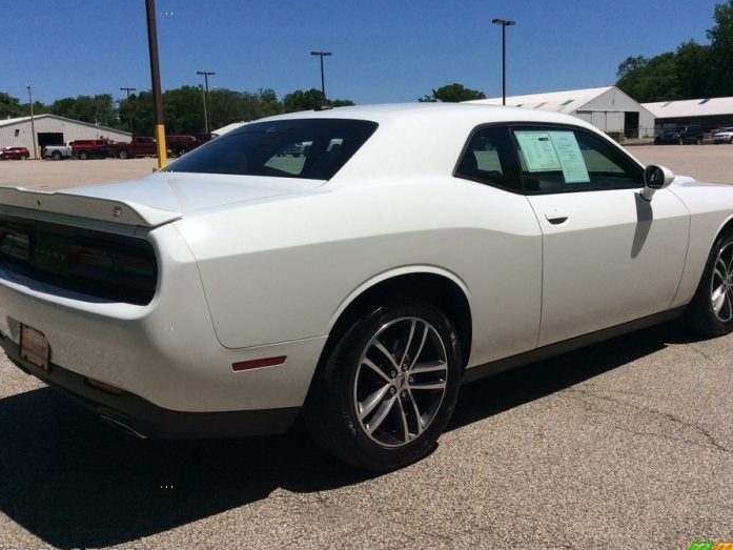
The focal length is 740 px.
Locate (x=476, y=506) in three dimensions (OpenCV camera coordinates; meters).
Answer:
(0.42, 0.89, 2.82)

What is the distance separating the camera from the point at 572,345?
3.85m

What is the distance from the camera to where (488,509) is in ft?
9.17

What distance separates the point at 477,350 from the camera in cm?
336

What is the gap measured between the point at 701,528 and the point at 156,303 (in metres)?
2.08

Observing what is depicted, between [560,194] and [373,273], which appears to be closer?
[373,273]

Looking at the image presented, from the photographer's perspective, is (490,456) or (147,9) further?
(147,9)

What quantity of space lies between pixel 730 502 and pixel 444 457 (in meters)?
1.14

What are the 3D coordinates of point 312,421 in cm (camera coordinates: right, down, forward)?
(-21, 57, 290)

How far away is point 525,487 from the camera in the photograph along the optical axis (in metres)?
2.96

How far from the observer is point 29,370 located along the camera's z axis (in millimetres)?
3042

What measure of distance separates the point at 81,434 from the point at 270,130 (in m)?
1.77

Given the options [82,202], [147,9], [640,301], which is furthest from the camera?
[147,9]

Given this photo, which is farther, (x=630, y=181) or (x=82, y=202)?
(x=630, y=181)

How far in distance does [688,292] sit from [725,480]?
182cm

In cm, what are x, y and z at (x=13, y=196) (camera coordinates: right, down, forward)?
(-153, -34, 320)

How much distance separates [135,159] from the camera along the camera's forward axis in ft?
192

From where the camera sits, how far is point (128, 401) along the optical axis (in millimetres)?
2562

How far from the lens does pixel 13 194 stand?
3.20 metres

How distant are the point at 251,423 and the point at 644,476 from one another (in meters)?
1.63

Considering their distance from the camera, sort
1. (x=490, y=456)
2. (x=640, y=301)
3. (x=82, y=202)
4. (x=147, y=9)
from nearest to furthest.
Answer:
(x=82, y=202)
(x=490, y=456)
(x=640, y=301)
(x=147, y=9)

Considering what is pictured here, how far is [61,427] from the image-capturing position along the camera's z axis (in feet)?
11.9

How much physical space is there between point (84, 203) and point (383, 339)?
1.26 metres
